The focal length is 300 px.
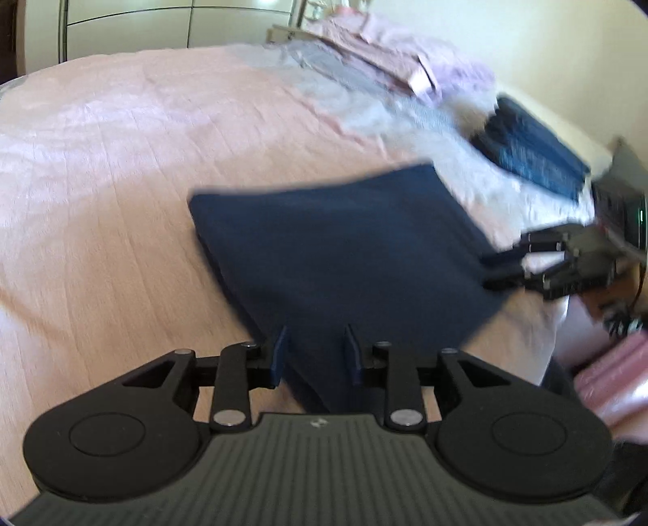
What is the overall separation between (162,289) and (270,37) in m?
2.002

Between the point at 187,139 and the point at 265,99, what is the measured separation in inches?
10.11

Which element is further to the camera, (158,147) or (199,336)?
(158,147)

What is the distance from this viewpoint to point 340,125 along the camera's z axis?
22.38 inches

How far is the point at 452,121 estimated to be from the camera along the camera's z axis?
79.3 cm

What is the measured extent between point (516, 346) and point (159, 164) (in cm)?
46.4

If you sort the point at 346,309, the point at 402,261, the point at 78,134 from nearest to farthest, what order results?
the point at 346,309 → the point at 402,261 → the point at 78,134

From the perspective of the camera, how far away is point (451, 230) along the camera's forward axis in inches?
13.03

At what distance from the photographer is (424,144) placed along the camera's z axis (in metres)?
0.589

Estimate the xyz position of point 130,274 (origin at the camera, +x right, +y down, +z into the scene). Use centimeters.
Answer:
(-15.3, 1.4, 20.9)

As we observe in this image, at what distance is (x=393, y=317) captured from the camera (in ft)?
0.669

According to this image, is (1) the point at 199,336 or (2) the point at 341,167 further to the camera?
(2) the point at 341,167

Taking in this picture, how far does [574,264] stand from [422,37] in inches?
40.76

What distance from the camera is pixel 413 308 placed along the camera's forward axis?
0.712ft

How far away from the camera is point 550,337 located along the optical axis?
271 millimetres

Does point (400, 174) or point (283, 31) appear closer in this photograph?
point (400, 174)

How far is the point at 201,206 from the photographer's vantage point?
0.780ft

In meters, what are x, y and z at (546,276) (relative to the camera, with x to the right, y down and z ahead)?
(0.218, 0.019, 0.231)

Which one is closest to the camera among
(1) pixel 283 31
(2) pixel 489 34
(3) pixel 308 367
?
(3) pixel 308 367

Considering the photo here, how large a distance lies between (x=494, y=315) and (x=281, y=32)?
6.383 feet

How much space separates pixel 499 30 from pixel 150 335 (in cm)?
172.2

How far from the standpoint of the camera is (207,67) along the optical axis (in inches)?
27.94

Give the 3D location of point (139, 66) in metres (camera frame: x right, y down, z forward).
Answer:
(-0.533, -0.564, 0.641)
